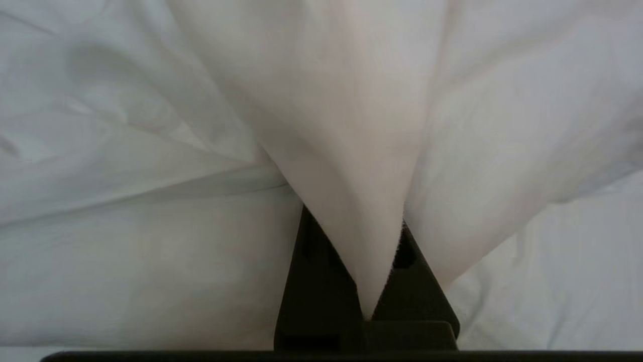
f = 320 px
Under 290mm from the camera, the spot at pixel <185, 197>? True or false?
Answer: true
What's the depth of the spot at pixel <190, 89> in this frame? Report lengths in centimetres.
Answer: 13.1cm
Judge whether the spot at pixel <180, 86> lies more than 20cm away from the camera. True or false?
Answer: false
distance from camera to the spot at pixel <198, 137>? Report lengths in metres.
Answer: 0.136m
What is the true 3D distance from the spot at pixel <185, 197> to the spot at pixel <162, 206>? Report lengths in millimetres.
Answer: 10mm
